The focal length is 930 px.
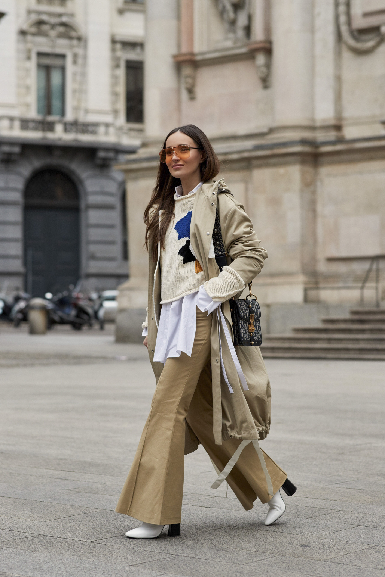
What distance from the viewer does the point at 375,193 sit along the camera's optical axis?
15883 mm

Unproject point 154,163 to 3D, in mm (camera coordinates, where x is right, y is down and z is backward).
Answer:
(-742, -2466, -18406)

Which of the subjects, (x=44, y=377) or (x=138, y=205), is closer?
(x=44, y=377)

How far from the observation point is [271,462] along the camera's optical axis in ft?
14.0

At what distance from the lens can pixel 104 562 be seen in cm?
360

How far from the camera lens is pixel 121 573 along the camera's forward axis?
3.46 meters

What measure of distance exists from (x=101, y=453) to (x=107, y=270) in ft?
102

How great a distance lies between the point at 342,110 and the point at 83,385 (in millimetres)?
8231

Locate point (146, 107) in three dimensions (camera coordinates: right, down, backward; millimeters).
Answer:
(-939, -3671, -18875)

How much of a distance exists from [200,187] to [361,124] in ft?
41.1

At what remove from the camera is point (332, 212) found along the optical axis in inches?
644

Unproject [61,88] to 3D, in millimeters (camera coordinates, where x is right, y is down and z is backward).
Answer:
(-5207, -7925, -37000)

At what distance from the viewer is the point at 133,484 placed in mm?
3973

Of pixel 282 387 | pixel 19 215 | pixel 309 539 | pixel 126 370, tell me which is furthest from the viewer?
pixel 19 215

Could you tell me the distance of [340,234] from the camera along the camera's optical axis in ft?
53.4

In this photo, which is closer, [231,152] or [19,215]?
[231,152]

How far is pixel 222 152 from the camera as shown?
17.6 meters

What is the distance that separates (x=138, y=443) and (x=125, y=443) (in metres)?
0.10

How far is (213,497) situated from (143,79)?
35054 millimetres

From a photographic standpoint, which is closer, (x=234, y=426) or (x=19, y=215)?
(x=234, y=426)

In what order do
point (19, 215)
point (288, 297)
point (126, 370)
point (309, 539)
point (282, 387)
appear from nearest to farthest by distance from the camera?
point (309, 539) → point (282, 387) → point (126, 370) → point (288, 297) → point (19, 215)

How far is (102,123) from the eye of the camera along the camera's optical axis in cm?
3703

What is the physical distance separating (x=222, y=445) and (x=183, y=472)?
0.25 m
